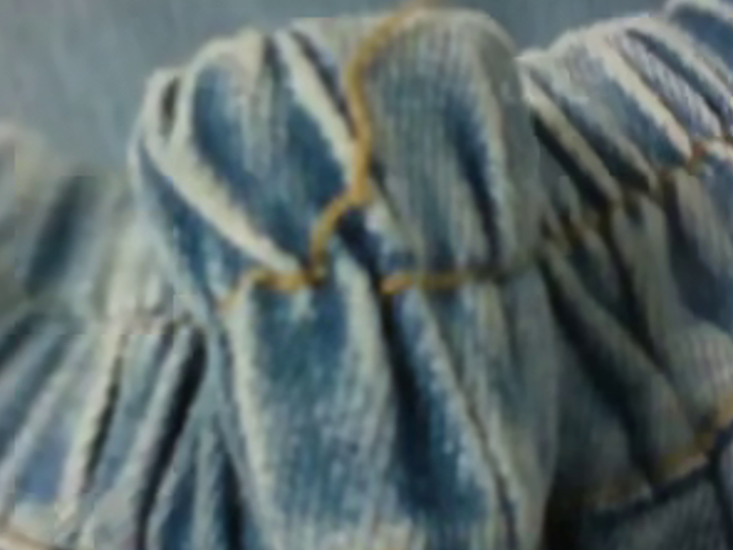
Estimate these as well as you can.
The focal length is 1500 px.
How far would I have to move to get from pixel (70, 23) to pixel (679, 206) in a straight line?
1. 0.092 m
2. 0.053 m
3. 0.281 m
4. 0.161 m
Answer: 1.
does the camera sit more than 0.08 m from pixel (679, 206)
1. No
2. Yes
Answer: 2.
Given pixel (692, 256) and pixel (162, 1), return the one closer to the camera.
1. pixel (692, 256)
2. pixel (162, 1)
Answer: 1.
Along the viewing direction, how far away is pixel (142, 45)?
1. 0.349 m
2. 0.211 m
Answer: 2.
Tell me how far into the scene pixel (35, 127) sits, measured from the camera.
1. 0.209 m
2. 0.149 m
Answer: 1.
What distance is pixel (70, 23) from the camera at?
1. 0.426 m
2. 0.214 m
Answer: 2.
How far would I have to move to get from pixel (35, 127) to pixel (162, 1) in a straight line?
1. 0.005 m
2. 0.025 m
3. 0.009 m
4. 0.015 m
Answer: 2.
